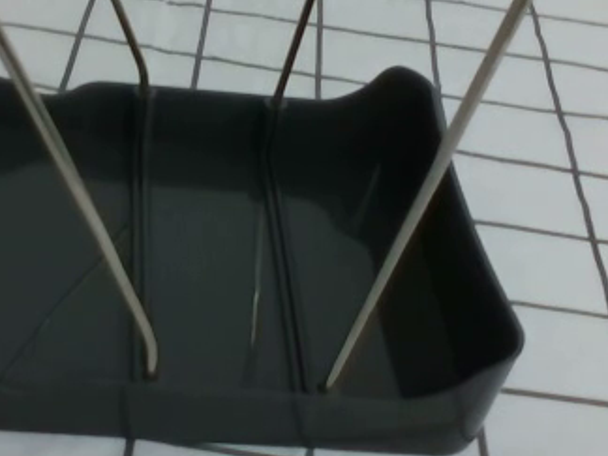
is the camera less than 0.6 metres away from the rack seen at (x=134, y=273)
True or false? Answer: true
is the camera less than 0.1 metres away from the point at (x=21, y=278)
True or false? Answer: false
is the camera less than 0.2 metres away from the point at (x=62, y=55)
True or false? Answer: false
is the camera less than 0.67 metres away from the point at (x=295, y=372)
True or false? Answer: true
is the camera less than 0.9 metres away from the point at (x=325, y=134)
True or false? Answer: true
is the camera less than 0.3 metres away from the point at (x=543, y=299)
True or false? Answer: false
